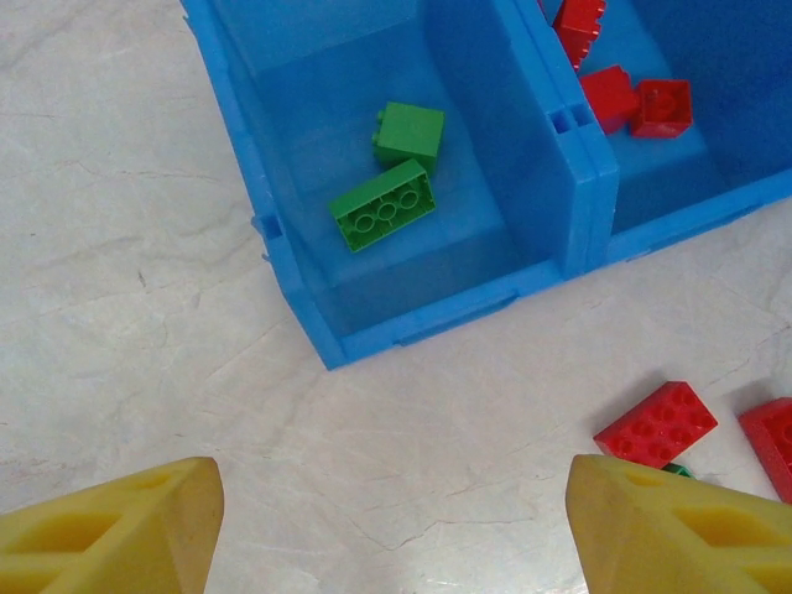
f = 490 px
Along the tool's pointing axis, how far past the tip is the red lego? I need it in mm.
Approximately 161 mm
Would you need to slide right to line up with the red lego? (yes/no)
Yes
